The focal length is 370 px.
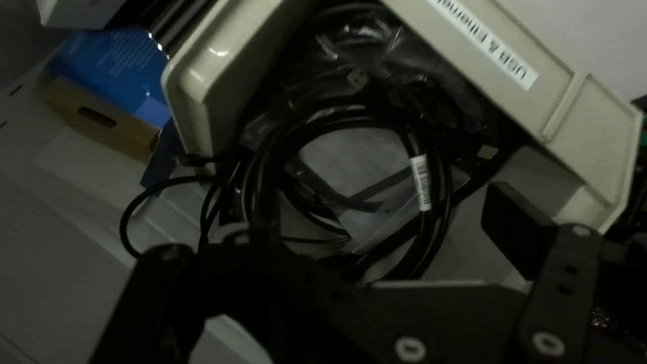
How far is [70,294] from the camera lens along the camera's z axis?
0.362m

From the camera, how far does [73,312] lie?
14.15 inches

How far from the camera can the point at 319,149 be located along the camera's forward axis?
318 millimetres

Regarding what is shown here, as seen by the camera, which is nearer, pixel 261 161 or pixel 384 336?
pixel 384 336

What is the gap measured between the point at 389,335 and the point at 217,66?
0.533ft

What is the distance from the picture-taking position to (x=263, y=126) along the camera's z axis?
0.946 feet

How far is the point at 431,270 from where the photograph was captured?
12.41 inches

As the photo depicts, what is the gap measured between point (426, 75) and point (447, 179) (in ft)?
0.273

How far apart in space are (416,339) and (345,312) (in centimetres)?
1.4

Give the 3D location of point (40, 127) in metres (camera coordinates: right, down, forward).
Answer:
(-0.293, -0.058, 0.383)

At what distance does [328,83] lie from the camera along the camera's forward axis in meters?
0.271

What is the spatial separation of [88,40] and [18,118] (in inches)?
5.00

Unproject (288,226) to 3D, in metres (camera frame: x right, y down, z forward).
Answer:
(-0.037, 0.045, 0.386)

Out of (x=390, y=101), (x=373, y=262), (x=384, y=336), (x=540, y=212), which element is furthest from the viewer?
(x=373, y=262)

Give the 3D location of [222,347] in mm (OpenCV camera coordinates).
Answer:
(-104, 169, 381)

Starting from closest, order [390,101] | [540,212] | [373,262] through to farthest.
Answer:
[540,212], [390,101], [373,262]

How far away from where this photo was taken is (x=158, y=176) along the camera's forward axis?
0.382 meters

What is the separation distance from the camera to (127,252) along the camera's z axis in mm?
375

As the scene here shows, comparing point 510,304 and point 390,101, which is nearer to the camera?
point 510,304

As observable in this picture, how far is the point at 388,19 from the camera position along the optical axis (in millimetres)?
237

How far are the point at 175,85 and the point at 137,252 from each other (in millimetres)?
216

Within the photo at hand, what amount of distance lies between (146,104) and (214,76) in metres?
0.184

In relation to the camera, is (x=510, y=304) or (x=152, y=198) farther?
(x=152, y=198)
